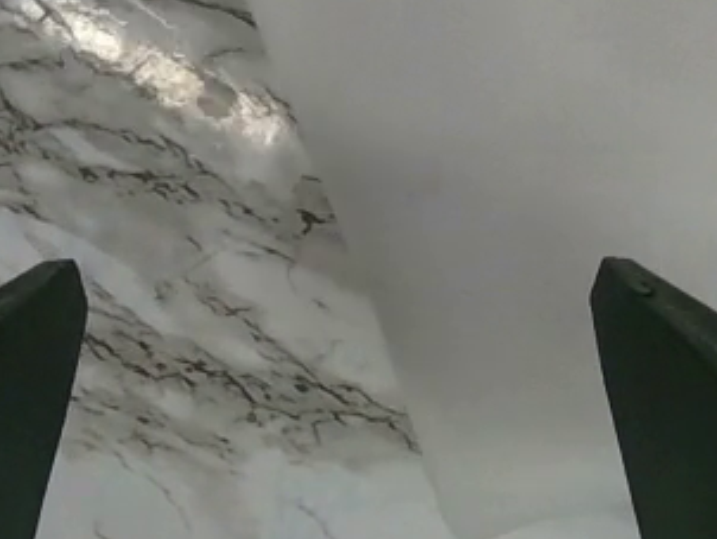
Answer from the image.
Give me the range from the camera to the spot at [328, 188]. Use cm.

21.4 cm

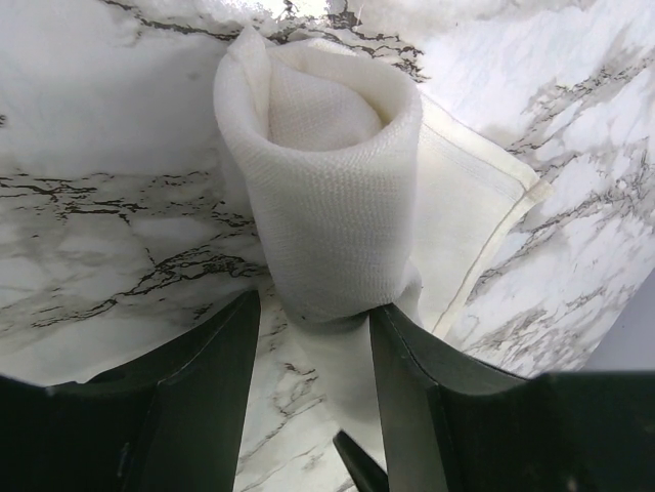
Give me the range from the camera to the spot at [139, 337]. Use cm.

13.3 cm

